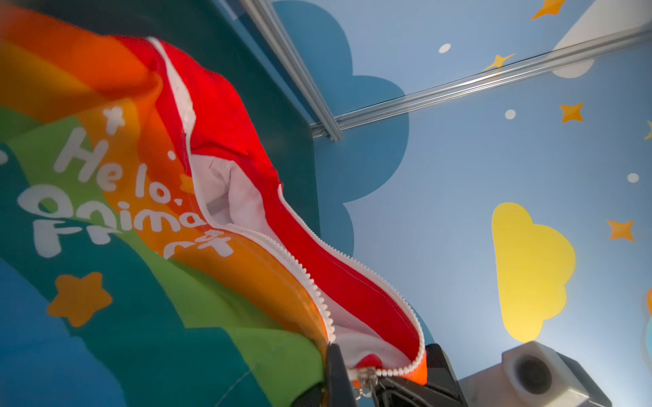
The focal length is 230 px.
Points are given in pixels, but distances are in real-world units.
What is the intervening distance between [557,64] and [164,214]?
0.87m

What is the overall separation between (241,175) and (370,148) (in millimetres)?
502

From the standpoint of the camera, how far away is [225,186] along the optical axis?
0.29m

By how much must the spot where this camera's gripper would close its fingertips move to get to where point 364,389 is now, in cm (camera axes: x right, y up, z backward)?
(2.7, -4.6, -4.6)

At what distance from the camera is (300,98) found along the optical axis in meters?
0.61

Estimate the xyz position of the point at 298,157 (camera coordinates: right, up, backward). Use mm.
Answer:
(-63, 155, -610)

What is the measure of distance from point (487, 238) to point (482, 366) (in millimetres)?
319

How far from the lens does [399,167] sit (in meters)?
0.68

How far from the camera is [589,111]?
1.816ft

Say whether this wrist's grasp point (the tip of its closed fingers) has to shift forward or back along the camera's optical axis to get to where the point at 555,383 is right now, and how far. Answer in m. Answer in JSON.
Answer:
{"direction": "forward", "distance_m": 0.053}

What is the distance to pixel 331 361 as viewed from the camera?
0.08m

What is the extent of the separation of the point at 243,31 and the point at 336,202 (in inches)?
18.06

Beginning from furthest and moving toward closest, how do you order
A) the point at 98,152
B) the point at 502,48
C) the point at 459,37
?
the point at 502,48, the point at 459,37, the point at 98,152

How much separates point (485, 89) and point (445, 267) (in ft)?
1.52

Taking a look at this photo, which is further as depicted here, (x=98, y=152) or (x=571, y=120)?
(x=571, y=120)

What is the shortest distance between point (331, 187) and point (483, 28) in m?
0.48

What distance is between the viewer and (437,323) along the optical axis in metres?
0.64

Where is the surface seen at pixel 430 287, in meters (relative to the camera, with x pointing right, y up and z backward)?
(0.311, -0.181, -0.650)

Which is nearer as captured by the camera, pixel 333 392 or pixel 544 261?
pixel 333 392

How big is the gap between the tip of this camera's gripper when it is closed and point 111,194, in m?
0.19

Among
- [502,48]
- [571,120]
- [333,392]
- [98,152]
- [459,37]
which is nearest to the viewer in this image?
[333,392]

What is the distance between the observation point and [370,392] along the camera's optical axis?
145mm

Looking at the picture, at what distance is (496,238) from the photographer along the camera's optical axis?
606 millimetres

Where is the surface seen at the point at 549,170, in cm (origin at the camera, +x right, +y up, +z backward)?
(57.5, 11.7, -57.5)

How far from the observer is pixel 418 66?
543mm

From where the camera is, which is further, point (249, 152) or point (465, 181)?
point (465, 181)

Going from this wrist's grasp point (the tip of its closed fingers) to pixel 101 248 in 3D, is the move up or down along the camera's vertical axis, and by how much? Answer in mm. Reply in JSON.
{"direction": "up", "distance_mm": 35}
